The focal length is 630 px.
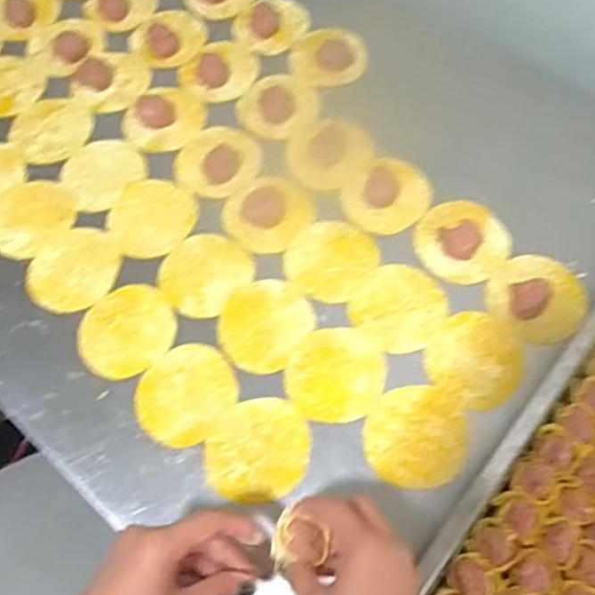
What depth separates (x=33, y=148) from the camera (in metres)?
0.648

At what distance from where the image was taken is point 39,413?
535 mm

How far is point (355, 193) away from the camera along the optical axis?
60.0 centimetres

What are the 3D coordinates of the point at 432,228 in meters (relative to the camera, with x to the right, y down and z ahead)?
(0.125, -0.064, 0.580)

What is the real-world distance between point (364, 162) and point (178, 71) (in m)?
0.233

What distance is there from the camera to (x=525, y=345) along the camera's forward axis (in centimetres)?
53.1

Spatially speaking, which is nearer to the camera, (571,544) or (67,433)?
(571,544)

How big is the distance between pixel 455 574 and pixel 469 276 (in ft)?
0.817

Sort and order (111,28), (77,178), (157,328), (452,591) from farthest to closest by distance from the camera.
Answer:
(111,28), (77,178), (157,328), (452,591)

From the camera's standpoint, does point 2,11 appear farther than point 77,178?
Yes

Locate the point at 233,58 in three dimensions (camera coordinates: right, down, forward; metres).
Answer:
(-0.070, -0.260, 0.683)

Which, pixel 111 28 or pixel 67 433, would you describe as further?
pixel 111 28

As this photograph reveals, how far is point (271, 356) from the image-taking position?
54.4cm

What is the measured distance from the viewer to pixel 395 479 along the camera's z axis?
49.3 cm

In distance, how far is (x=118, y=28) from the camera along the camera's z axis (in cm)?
70.7

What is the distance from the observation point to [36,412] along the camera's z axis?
1.758 ft

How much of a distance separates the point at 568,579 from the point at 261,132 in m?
0.476

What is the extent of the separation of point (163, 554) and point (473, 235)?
373mm

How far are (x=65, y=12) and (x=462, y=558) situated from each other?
2.253 ft

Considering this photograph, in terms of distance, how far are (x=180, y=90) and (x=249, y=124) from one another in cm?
8.5

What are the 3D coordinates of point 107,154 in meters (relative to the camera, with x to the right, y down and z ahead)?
(-0.191, -0.145, 0.640)

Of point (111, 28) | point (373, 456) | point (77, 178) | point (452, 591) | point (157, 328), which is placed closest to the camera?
point (452, 591)

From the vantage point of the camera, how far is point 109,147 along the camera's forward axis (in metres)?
0.643
